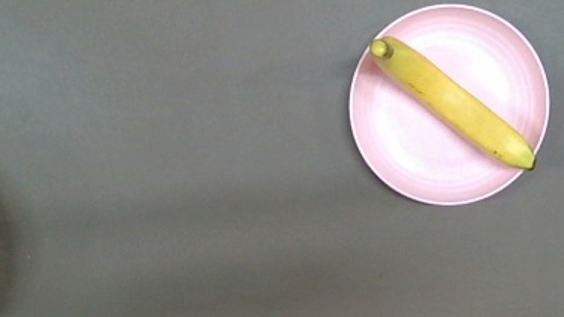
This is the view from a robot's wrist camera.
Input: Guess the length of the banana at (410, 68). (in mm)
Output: 191 millimeters
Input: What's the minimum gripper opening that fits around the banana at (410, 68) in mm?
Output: 34 millimeters
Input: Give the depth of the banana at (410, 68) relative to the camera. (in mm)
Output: 545 millimeters
